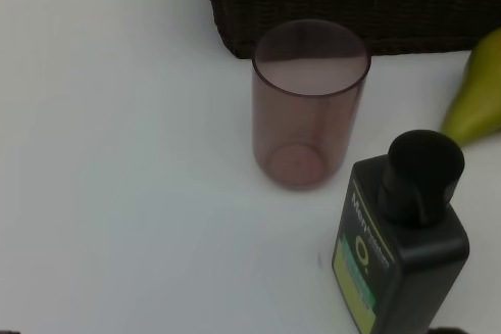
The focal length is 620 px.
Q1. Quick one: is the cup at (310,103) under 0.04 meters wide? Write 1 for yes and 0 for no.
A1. 0

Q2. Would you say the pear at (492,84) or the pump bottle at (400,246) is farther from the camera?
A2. pear

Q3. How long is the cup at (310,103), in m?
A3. 0.105

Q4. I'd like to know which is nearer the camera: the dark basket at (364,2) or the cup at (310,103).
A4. cup

